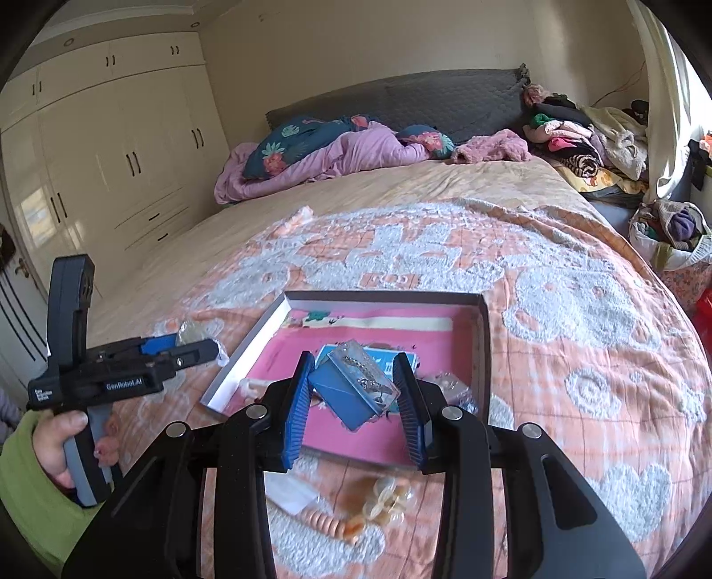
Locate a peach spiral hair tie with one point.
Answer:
(329,525)

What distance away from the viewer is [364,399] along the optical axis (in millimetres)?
111

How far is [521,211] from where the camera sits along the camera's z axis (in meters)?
0.58

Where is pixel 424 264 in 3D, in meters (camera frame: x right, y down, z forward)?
(0.127, -0.050, 0.478)

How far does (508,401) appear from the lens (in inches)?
8.85

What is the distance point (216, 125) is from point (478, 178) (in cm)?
274.5

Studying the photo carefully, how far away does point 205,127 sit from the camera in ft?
7.04

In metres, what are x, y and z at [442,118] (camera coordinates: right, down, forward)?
(0.612, -1.191, 1.532)

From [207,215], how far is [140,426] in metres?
2.55

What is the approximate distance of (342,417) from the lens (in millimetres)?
110

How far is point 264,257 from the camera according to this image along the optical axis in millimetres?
668

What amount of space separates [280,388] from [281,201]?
130.8 centimetres

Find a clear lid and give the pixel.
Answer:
[358, 385]

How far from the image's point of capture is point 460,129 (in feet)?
4.99

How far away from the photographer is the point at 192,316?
488 mm

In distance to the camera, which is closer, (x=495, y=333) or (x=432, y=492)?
(x=432, y=492)

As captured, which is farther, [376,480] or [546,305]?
[546,305]

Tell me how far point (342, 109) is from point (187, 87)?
1749 mm

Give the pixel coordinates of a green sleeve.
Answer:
(31, 503)

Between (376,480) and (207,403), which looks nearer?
(376,480)
